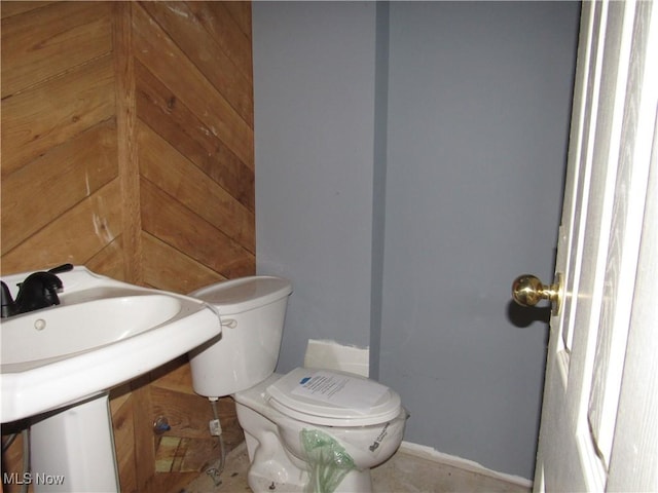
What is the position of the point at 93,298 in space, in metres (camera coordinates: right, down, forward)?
(-0.54, 0.12, 1.06)

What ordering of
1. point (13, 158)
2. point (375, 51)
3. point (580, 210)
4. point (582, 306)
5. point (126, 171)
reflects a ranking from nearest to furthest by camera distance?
point (582, 306) → point (580, 210) → point (13, 158) → point (126, 171) → point (375, 51)

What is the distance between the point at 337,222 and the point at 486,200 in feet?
1.85

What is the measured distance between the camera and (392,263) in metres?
1.90

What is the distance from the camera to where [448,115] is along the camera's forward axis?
1732 mm

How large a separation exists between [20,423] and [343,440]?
2.82 feet

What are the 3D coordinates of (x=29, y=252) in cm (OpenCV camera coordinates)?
(-73, 1, 112)

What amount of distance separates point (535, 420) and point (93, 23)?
1.97 meters

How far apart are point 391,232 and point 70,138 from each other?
3.85 ft

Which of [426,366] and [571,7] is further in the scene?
[426,366]

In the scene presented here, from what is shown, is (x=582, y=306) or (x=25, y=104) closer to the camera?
(x=582, y=306)

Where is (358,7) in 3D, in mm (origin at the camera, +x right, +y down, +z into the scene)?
(105, -859, 1658)

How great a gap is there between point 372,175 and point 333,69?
0.42 meters

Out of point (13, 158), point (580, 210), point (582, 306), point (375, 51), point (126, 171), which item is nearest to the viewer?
point (582, 306)

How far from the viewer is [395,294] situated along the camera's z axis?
6.26ft

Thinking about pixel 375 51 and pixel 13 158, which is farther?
pixel 375 51

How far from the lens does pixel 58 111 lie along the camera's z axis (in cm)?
116

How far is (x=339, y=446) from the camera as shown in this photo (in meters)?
1.43

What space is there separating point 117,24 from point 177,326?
94 centimetres

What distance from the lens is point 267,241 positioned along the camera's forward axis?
6.33ft

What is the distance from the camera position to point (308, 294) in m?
1.88

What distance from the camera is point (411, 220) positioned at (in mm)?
1844

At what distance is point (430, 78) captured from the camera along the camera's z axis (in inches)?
68.5
